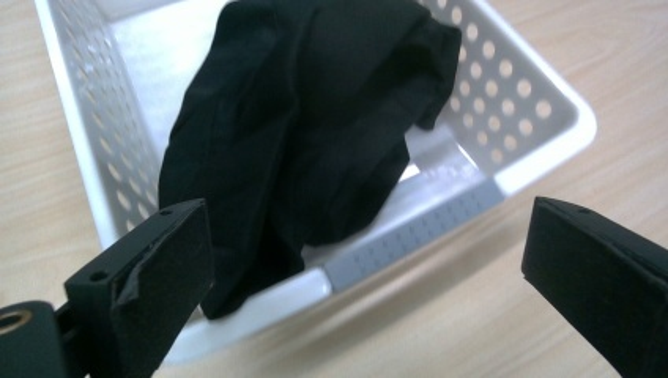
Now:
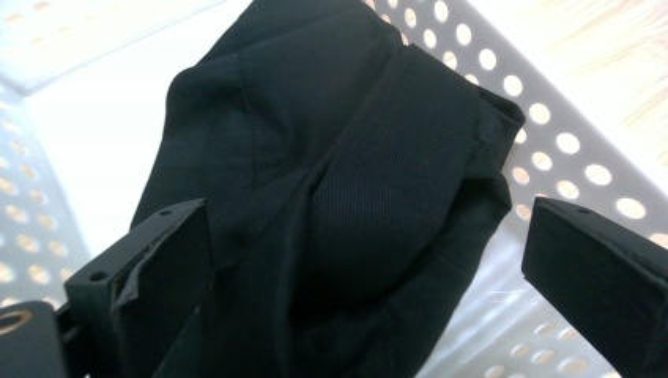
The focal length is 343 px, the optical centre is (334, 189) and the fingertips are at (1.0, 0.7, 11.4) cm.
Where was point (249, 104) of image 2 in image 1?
[277, 22]
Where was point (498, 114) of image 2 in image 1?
[442, 30]
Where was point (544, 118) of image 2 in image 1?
[474, 34]
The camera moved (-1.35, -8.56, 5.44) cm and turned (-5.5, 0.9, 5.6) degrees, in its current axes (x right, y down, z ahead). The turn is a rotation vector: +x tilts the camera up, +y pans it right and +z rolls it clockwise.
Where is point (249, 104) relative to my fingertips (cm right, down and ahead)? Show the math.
Match in image 1: (277, 22)
Lens distortion: small
Corrected for the turn = (277, 22) rotated by (5.5, -0.9, -5.6) degrees = (250, -14)
Parallax in y = -14 − 104 = -118 px
Pixels from centre = -14 − 189 = -203 px
Depth = (focal length × move down − pixels from centre × move ahead) ÷ parallax = (343 × (-8.56) − (-203) × 5.44) ÷ (-118) = (-2936.08 − (-1104.32)) ÷ (-118) = -1831.76 ÷ (-118) = 15.5 cm
Right of the camera = (x − centre x) × depth ÷ focal length = (249 − 334) × 15.5 ÷ 343 = -3.8 cm
Down from the camera = (y − centre y) × depth ÷ focal length = (104 − 189) × 15.5 ÷ 343 = -3.8 cm
From the fingertips = (right, down, depth) − fingertips = (-3.8, -3.8, 15.5) − (1.0, 0.7, 11.4) = (-4.8, -4.5, 4.1) cm
Between the fingers? no
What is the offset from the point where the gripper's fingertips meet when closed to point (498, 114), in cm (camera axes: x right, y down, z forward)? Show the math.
Match in image 1: (442, 30)
Lens distortion: small
Corrected for the turn = (442, 30) rotated by (5.5, -0.9, -5.6) degrees = (423, -21)
Parallax in y = -21 − 114 = -135 px
Pixels from centre = -21 − 189 = -210 px
Depth = (focal length × move down − pixels from centre × move ahead) ÷ parallax = (343 × (-8.56) − (-210) × 5.44) ÷ (-135) = (-2936.08 − (-1142.4)) ÷ (-135) = -1793.68 ÷ (-135) = 13.3 cm
Right of the camera = (x − centre x) × depth ÷ focal length = (498 − 334) × 13.3 ÷ 343 = 6.4 cm
Down from the camera = (y − centre y) × depth ÷ focal length = (114 − 189) × 13.3 ÷ 343 = -2.9 cm
From the fingertips = (right, down, depth) − fingertips = (6.4, -2.9, 13.3) − (1.0, 0.7, 11.4) = (5.4, -3.6, 1.9) cm
Between the fingers? no
